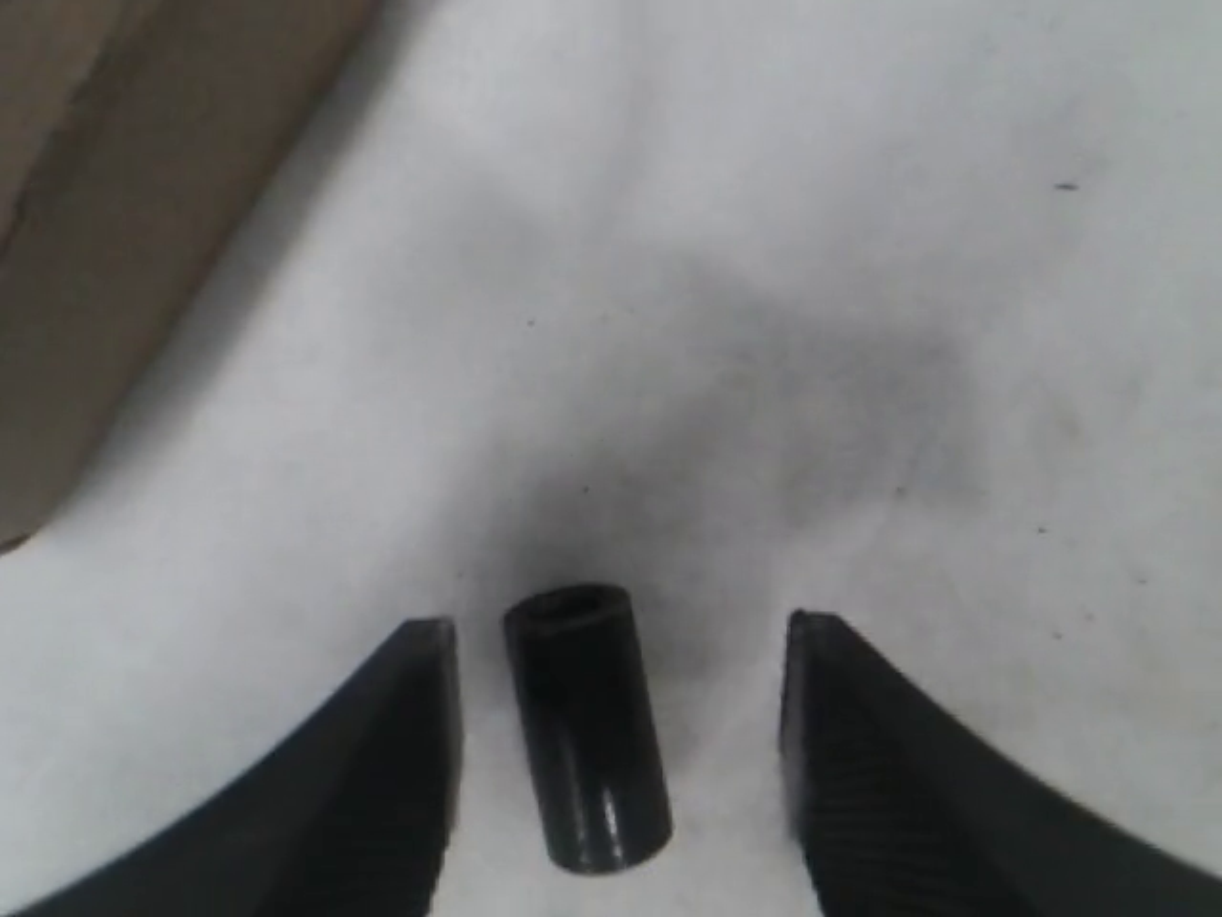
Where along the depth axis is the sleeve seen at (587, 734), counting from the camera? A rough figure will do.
about 12 centimetres

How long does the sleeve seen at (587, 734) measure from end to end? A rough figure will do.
about 4 centimetres

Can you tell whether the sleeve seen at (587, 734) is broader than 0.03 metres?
nope

